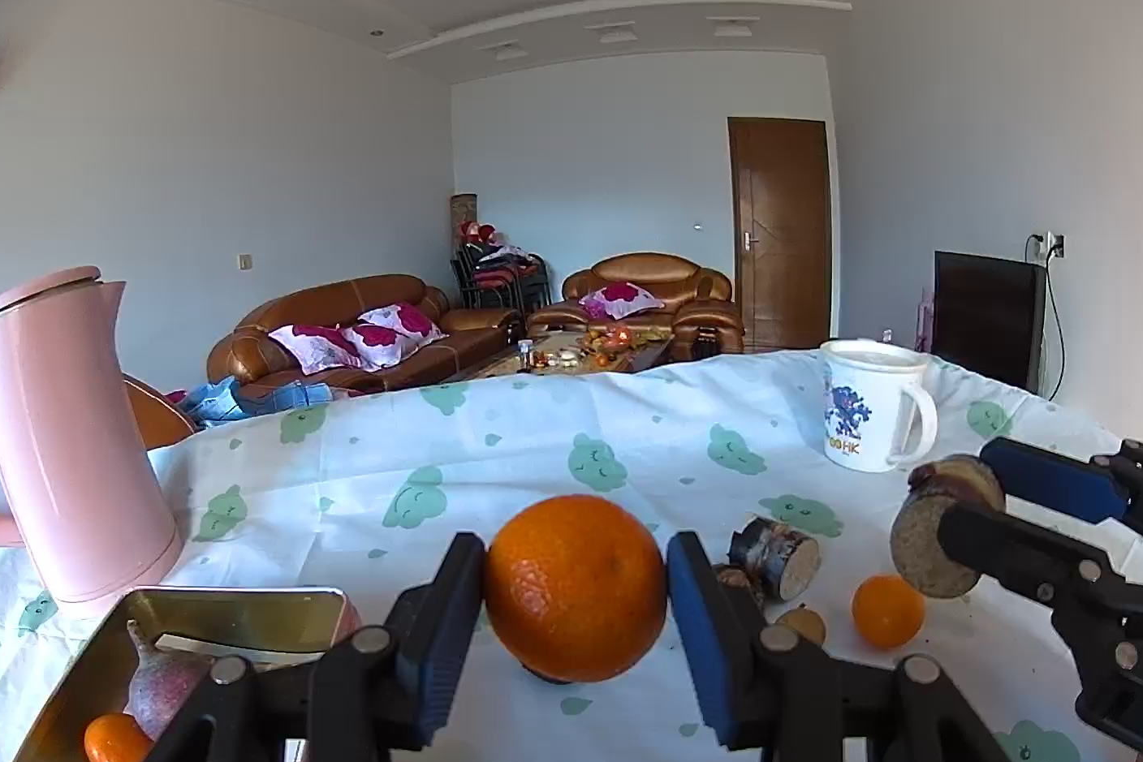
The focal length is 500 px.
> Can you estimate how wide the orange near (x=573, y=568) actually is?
4cm
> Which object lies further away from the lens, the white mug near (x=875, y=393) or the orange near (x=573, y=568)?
the white mug
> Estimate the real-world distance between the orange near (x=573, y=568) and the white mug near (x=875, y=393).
33cm
